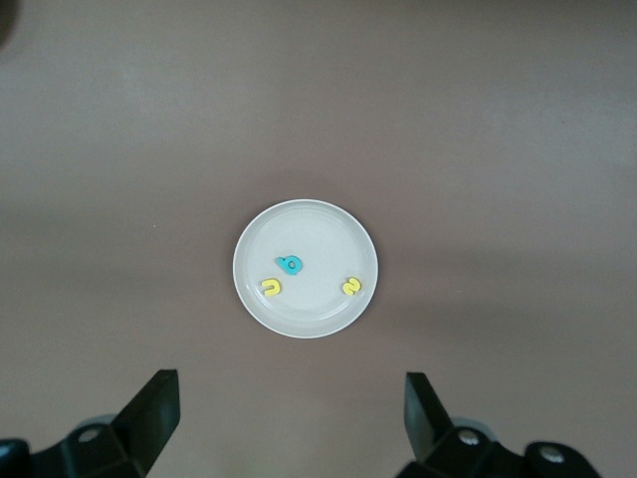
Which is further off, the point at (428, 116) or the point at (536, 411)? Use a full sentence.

Comparing the point at (428, 116) with the point at (536, 411), the object at greater depth is the point at (536, 411).

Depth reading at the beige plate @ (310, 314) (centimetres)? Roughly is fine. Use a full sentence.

Seen from the camera, the beige plate @ (310, 314) lies at a depth of 56 cm.

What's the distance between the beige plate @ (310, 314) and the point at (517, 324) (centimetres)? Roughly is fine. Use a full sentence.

distance from the beige plate @ (310, 314) to the point at (517, 324) is roughly 30 cm

